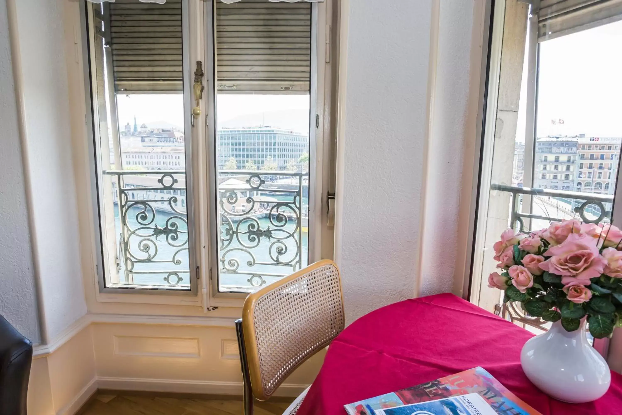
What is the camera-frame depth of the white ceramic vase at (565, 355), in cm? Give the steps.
Edges: (552, 323), (590, 401)
Physical size across the line of sight: about 19.4 cm
Apparent size = sqrt((590 - 552)^2 + (401 - 323)^2) = 87 px
Focal length: about 340 px
Depth = focal length * physical size / apparent size = 340 * 19.4 / 87 = 75.8 cm
